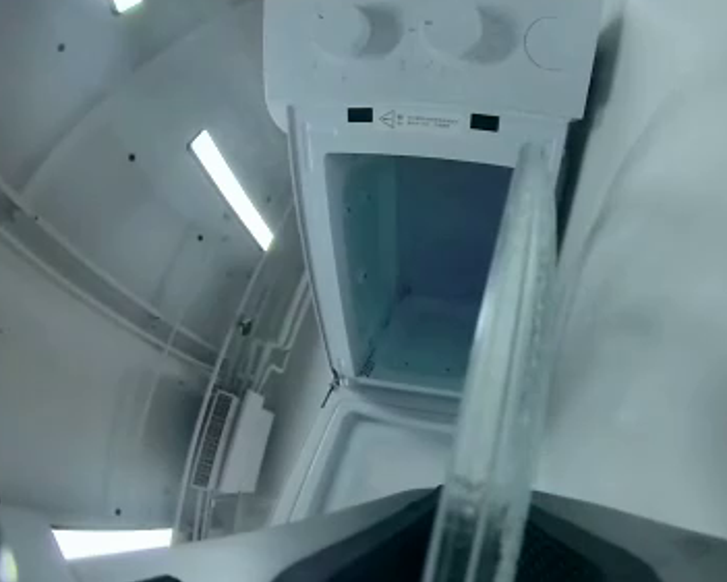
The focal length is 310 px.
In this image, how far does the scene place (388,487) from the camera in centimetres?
30.0

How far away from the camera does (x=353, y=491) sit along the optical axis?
0.303m

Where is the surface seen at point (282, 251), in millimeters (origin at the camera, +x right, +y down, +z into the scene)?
(-951, -465, 3859)

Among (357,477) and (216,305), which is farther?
(216,305)

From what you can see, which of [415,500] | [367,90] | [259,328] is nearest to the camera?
[415,500]

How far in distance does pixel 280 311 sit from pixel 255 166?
5.582 feet

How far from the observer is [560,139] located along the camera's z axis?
20.2cm

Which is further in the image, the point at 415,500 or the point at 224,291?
the point at 224,291

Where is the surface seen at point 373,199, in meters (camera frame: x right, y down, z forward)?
(0.012, -0.136, 0.478)

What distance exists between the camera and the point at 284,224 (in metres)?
3.869

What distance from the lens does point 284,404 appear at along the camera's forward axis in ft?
11.695

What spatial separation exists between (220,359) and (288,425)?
1.038 meters

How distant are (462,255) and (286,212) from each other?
3.692 meters

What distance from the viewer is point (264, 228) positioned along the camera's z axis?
10.585 feet

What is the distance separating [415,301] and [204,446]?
10.336 feet

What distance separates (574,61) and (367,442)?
1.337 ft

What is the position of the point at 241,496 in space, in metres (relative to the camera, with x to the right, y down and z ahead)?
(-1.538, 2.227, 3.208)

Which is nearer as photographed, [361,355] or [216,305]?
[361,355]

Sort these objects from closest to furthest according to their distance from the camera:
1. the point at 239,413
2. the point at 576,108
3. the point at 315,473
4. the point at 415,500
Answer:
the point at 415,500
the point at 576,108
the point at 315,473
the point at 239,413

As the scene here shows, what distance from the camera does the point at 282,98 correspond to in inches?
9.74

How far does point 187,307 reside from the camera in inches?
125.42

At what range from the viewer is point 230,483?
291.0 centimetres

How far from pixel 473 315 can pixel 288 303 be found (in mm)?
3444
